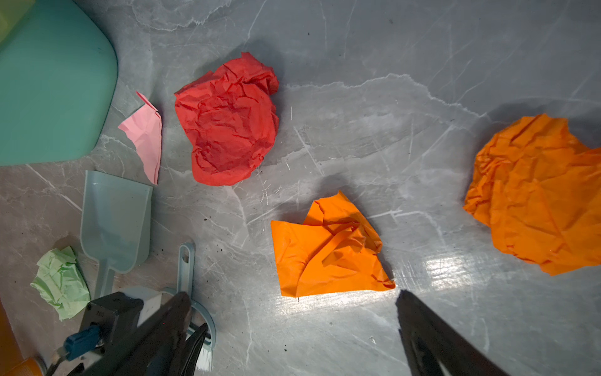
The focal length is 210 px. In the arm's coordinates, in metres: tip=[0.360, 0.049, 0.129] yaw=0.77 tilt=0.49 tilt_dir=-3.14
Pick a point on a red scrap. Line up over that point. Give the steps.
Red scrap: at (231, 120)
Going straight down, the gripper lands at: (331, 226)
Gap right in the image ≈ -0.098 m
Gap up in the image ≈ 0.090 m
Image right, in the arm's axes = (cos(yaw), sin(yaw)) = (cos(0.77), sin(0.77)) = (0.718, 0.696)
Image up, in the arm's axes = (-sin(yaw), cos(yaw)) = (-0.696, 0.718)
Move = gap right × image right + gap up × image up = -0.098 × (0.718, 0.696) + 0.090 × (-0.696, 0.718) = (-0.133, -0.004) m
New position = tip + move = (0.360, 0.049) + (-0.133, -0.004) = (0.227, 0.045) m
Length of the move = √((-0.133)² + (-0.004)²) = 0.133 m
Lined up already (within 0.02 m)? 0.133 ≥ 0.02, so no
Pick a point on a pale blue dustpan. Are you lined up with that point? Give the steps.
Pale blue dustpan: at (115, 221)
Going straight down, the gripper lands at: (331, 226)
Gap right in the image ≈ -0.324 m
Gap up in the image ≈ -0.034 m (measured parallel to the ground, though from here the point appears above the landing spot)
Image right, in the arm's axes = (cos(yaw), sin(yaw)) = (cos(0.77), sin(0.77)) = (0.718, 0.696)
Image up, in the arm's axes = (-sin(yaw), cos(yaw)) = (-0.696, 0.718)
Move = gap right × image right + gap up × image up = -0.324 × (0.718, 0.696) + (-0.034) × (-0.696, 0.718) = (-0.209, -0.250) m
New position = tip + move = (0.360, 0.049) + (-0.209, -0.250) = (0.151, -0.201) m
Length of the move = √((-0.209)² + (-0.250)²) = 0.326 m
Lined up (within 0.02 m)? 0.326 ≥ 0.02, so no
